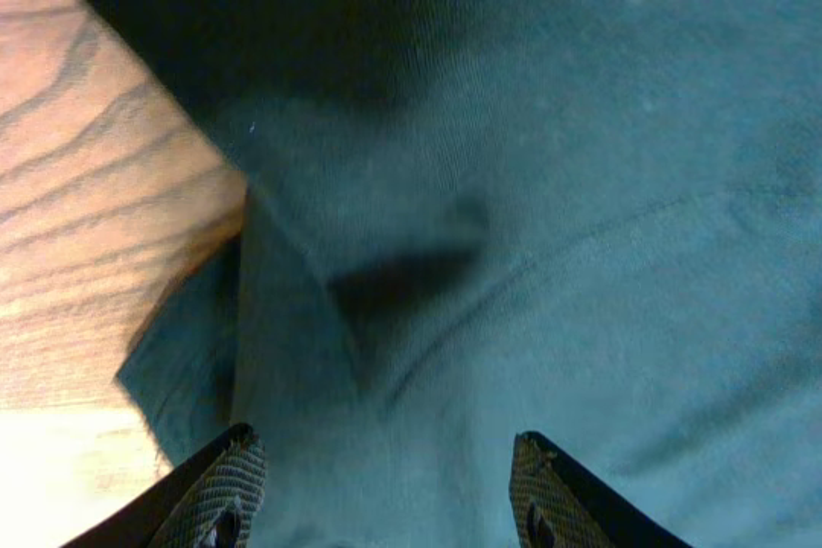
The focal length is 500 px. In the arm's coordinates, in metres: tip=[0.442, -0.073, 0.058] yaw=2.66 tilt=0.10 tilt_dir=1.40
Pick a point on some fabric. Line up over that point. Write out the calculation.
Fabric: at (557, 238)
Where the gripper would land: (380, 271)
Offset right in the image ≈ 0.053 m
Offset up in the image ≈ 0.012 m
Image right, in the arm's axes = (cos(yaw), sin(yaw)) = (cos(2.66), sin(2.66)) = (-0.886, 0.463)
Image up, in the arm's axes = (-sin(yaw), cos(yaw)) = (-0.463, -0.886)
Move = offset right × image right + offset up × image up = 0.053 × (-0.886, 0.463) + 0.012 × (-0.463, -0.886) = (-0.053, 0.014) m
New position = tip + move = (0.442, -0.073) + (-0.053, 0.014) = (0.389, -0.059) m
Distance to move = √((-0.053)² + 0.014²) = 0.055 m
Lined up before the move (within 0.02 m)? 0.055 ≥ 0.02, so no
